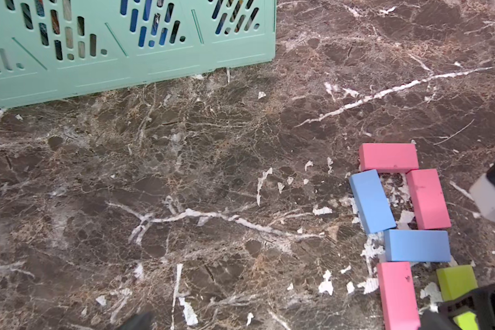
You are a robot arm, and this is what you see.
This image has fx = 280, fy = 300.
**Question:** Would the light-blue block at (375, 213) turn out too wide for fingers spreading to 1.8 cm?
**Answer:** yes

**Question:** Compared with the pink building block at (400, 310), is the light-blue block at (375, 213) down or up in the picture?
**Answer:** up

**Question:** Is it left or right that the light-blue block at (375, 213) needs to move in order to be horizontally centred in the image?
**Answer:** left

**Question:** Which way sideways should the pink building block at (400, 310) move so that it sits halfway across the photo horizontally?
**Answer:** left

